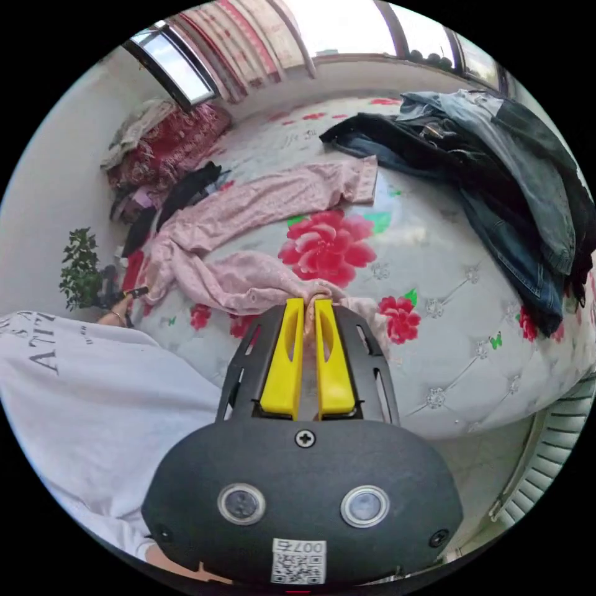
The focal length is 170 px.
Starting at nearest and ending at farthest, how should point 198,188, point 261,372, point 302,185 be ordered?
point 261,372
point 302,185
point 198,188

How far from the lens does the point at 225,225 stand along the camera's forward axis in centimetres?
45.9

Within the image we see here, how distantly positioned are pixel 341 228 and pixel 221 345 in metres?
0.338

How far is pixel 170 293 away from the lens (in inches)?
17.85

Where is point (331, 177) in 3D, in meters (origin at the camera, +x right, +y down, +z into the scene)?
(0.081, -0.325, 0.376)

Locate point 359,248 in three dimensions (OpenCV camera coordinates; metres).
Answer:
(0.109, -0.104, 0.301)

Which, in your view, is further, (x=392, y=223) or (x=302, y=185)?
(x=302, y=185)

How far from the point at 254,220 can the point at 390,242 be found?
331 millimetres

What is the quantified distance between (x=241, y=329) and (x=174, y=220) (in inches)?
23.09

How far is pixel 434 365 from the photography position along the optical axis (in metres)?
0.205

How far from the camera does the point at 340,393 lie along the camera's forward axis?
63mm

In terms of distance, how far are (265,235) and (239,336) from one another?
0.764 ft

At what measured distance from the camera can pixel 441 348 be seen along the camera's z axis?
0.685 ft

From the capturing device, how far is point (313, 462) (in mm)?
38

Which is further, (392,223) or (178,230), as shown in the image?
(178,230)

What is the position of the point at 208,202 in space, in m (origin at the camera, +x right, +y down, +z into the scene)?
(-0.336, -0.376, 0.525)

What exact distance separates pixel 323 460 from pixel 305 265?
0.311m

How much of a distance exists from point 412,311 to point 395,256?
102 mm

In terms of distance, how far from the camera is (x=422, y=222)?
0.905ft

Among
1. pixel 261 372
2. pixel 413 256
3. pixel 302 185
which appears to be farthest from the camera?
pixel 302 185

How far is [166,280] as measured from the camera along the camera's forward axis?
1.579 feet

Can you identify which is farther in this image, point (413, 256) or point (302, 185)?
point (302, 185)

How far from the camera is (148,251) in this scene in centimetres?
62.8
